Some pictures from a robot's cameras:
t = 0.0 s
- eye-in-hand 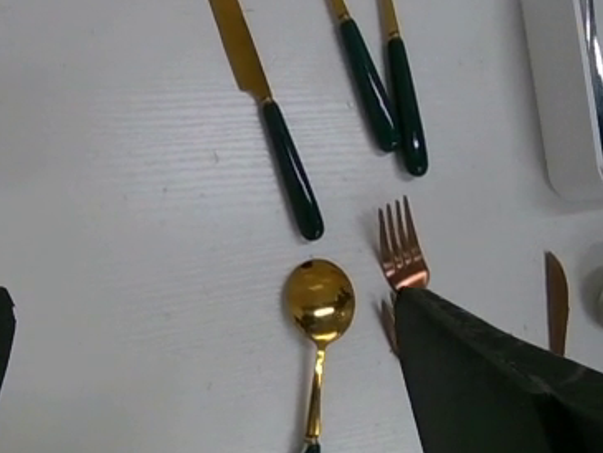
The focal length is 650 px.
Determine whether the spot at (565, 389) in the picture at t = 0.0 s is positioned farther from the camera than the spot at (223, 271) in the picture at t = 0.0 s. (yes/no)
No.
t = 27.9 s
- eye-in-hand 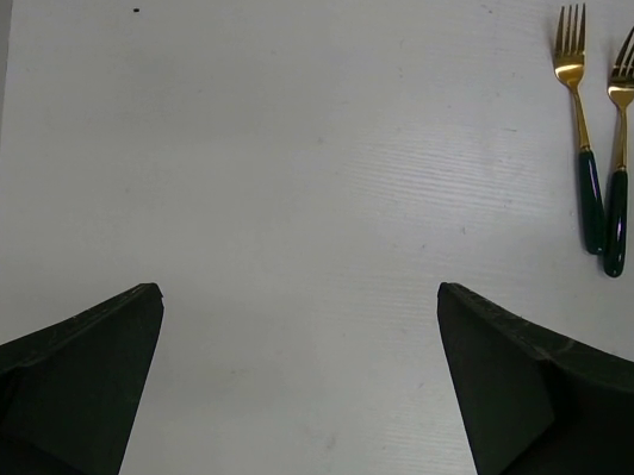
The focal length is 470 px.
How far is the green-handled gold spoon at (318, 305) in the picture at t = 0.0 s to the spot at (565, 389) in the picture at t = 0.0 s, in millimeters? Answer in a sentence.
My estimate is 282 millimeters.
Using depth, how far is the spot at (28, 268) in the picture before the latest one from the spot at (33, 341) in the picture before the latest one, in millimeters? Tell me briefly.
Estimated: 38 millimeters.
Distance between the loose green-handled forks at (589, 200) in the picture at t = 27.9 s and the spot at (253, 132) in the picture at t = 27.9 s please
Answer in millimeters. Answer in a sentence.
It comes to 266 millimeters.
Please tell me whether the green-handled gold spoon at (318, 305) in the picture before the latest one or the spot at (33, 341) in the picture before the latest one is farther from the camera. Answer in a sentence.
That's the green-handled gold spoon at (318, 305) in the picture before the latest one.
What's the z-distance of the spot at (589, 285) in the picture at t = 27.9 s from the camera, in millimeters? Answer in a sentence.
It's roughly 370 millimeters from the lens.
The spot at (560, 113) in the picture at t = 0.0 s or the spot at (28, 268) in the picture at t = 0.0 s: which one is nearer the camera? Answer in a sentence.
The spot at (28, 268) in the picture at t = 0.0 s sits closer.
